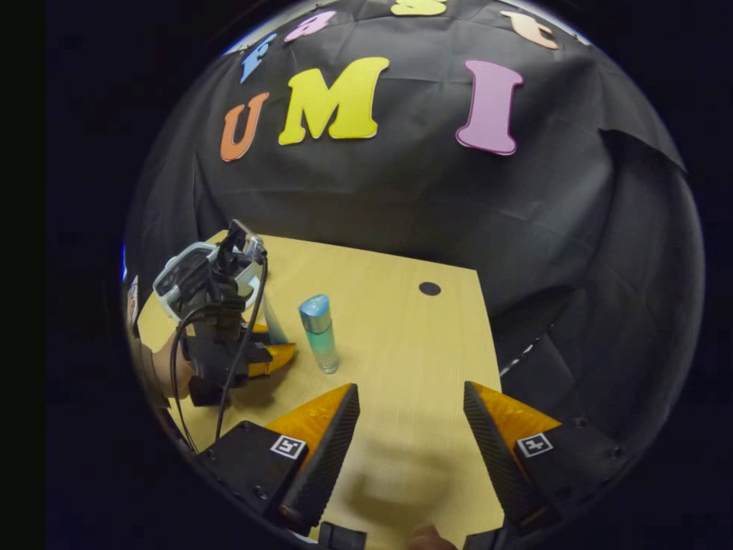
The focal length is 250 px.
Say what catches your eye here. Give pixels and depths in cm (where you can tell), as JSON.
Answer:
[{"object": "suitcase", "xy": [179, 276]}, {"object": "bottle", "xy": [319, 334], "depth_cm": 31.4}]

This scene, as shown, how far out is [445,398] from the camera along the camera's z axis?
1.138 ft

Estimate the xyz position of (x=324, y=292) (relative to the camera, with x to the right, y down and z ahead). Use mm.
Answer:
(-106, 48, 597)

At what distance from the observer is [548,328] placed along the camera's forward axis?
0.79 metres

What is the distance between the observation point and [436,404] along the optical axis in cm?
33.6

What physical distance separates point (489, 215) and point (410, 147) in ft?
1.05

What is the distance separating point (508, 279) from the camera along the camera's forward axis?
2.346 ft

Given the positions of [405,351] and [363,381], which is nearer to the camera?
[363,381]

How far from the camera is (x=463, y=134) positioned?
49.5 cm

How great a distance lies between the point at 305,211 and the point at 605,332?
111.4 centimetres

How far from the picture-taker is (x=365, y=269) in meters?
0.70

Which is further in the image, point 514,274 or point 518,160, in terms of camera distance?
point 514,274

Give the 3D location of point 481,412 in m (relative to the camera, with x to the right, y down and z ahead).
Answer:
(0.054, 0.080, 0.093)

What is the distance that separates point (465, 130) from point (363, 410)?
2.443 feet

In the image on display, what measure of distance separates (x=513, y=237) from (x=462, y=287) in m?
0.25

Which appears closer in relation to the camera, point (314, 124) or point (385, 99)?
point (385, 99)

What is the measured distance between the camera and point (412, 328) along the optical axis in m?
0.50

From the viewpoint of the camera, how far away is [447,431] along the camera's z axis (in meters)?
0.29
